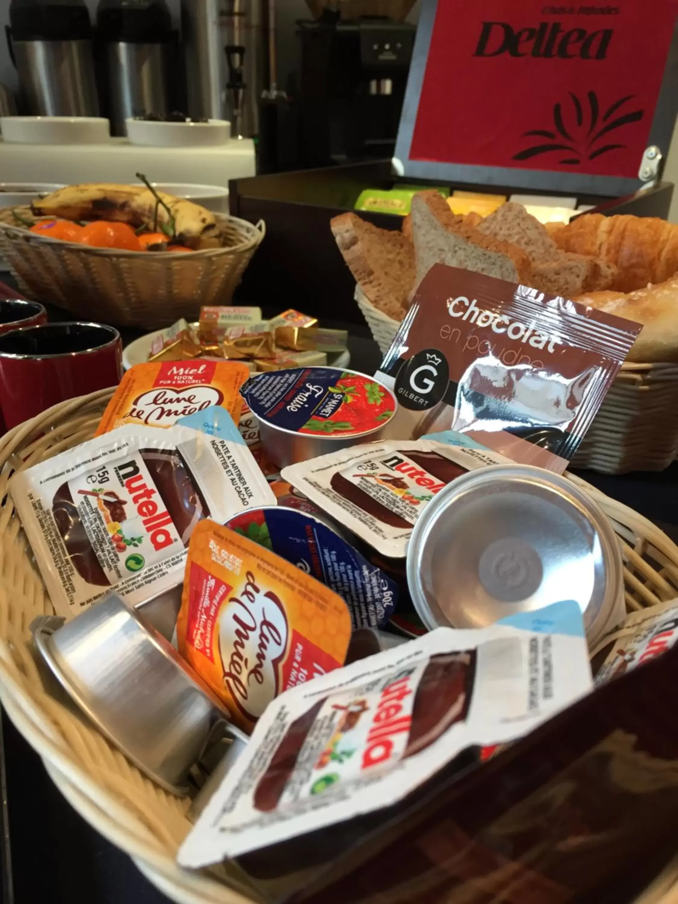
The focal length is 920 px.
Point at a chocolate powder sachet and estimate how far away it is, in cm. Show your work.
Pixel: (503, 365)
Edges: (387, 353), (613, 378)
Size in pixels = √((613 − 387)² + (378 − 353)²) = 227 px
Actual size ≈ 8.8 cm
Depth = focal length × actual size / size in pixels = 920 × 8.8 / 227 = 35.7 cm
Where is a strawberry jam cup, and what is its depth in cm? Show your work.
Pixel: (316, 410)
Edges: (253, 412), (396, 407)
Size in pixels = √((396 − 253)² + (412 − 407)²) = 143 px
Actual size ≈ 5.4 cm
Depth = focal length × actual size / size in pixels = 920 × 5.4 / 143 = 34.7 cm
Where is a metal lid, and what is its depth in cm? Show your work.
Pixel: (512, 550)
Edges: (409, 551), (618, 550)
Size in pixels = √((618 − 409)² + (551 − 550)²) = 209 px
Actual size ≈ 6.4 cm
Depth = focal length × actual size / size in pixels = 920 × 6.4 / 209 = 28.2 cm
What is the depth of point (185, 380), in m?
0.36
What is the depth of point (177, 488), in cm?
32.3
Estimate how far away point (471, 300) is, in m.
0.37
